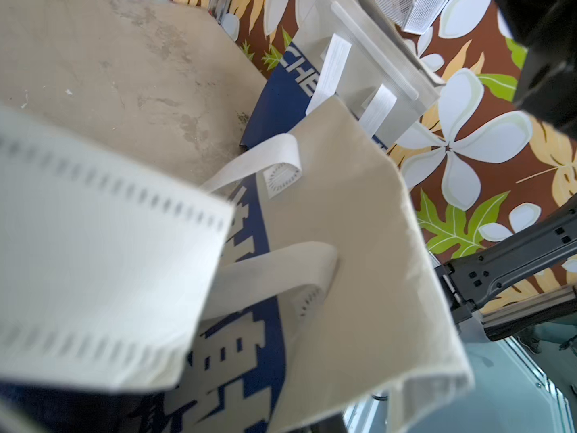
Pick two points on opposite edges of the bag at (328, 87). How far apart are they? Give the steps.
Actual size ≈ 19.6 cm
Opposite edges: (281, 58), (402, 133)
Size in pixels = √((402 − 281)² + (133 − 58)²) = 142 px
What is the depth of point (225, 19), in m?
0.753
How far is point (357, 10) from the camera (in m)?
0.330
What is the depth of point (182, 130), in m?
0.431
